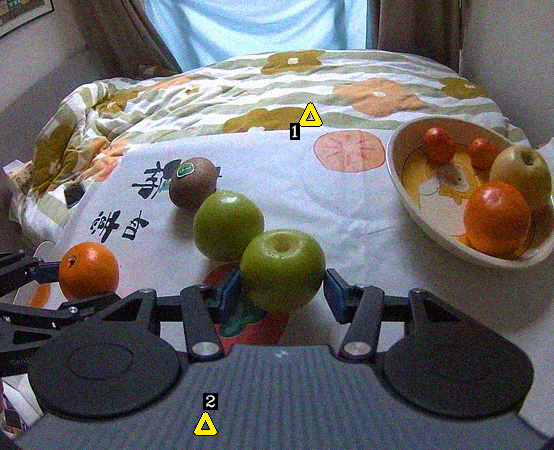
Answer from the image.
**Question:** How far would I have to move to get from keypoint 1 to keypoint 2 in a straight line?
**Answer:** The 3D distance between keypoint 1 and keypoint 2 comes to 0.716 m.

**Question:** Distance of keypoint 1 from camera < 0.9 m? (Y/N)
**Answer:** Y

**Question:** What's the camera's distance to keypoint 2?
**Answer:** The distance from the camera to keypoint 2 is 0.034 m.

